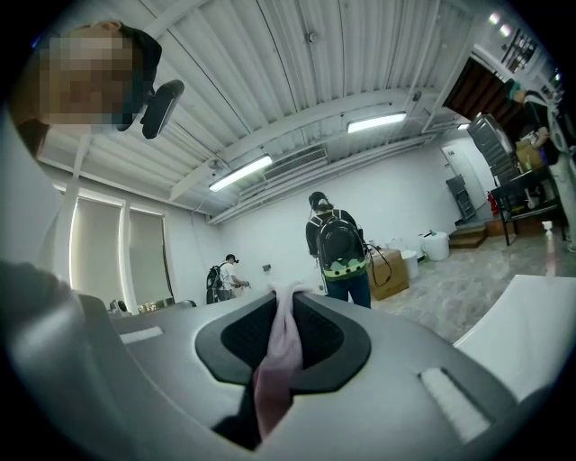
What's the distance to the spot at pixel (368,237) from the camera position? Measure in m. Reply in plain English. Seen from the camera, the spot at pixel (368,237) lies at a depth of 2.564 m.
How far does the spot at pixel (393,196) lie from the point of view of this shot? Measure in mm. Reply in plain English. Looking through the camera, the spot at pixel (393,196) is about 2513 mm away.
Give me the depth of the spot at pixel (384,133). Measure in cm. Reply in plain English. The estimated depth of the spot at pixel (384,133) from the camera is 225.7 cm.
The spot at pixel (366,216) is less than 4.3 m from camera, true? yes
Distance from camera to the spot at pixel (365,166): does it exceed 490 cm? no
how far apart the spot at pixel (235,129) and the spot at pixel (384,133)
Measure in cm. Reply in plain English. The distance separating the spot at pixel (235,129) and the spot at pixel (384,133) is roughly 297.8 cm.
